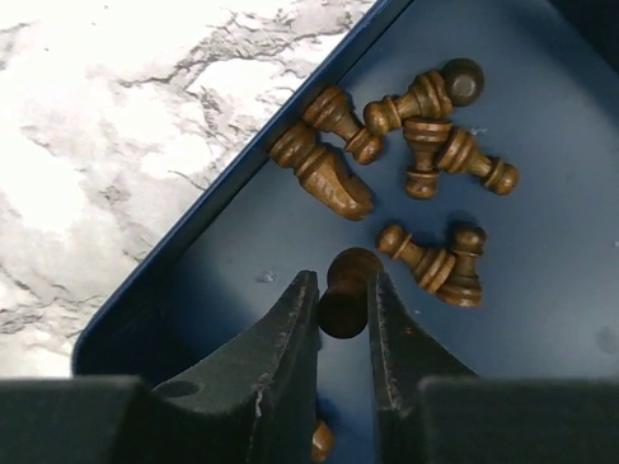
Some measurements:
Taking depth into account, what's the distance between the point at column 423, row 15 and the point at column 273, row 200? Approx. 83 millimeters.
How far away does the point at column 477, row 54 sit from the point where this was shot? Approx. 178 millimeters.
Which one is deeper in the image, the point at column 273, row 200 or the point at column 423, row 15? The point at column 273, row 200.
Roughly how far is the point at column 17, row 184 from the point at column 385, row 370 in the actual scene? Approx. 196 millimeters.
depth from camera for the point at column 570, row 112 Approx. 176 millimeters.
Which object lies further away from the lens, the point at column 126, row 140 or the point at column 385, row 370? The point at column 126, row 140.
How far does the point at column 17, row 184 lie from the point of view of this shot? Approx. 227 millimeters.
